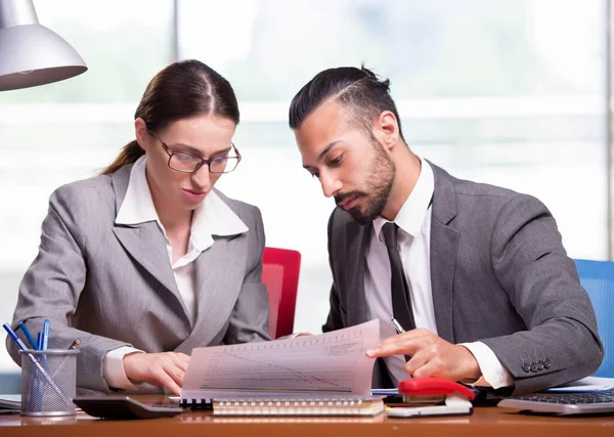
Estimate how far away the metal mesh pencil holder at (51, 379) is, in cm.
260.1
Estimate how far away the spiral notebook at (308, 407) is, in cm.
251.0
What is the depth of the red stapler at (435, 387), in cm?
256.7
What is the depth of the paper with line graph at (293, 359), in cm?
258.9
